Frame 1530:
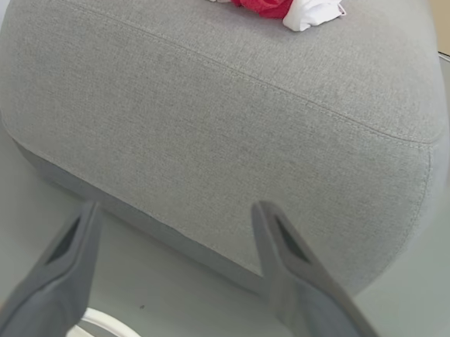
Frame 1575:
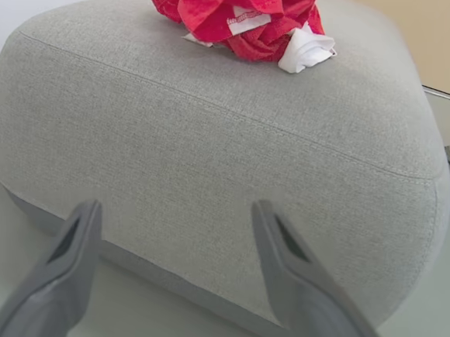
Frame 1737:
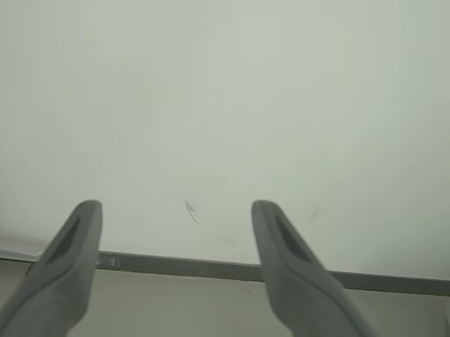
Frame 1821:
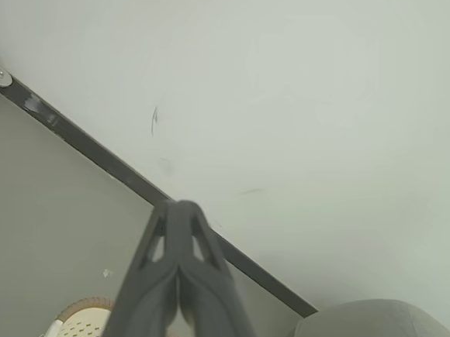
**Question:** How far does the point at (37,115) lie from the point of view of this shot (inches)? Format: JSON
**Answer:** {"value_in": 28.2}

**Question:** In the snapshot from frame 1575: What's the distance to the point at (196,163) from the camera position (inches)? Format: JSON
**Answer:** {"value_in": 14.6}

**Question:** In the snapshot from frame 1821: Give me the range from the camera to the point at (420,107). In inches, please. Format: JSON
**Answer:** {"value_in": 26.6}

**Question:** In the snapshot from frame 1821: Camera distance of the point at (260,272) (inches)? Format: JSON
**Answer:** {"value_in": 37.0}

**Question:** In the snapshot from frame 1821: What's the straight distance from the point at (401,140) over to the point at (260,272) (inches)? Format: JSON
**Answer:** {"value_in": 17.4}

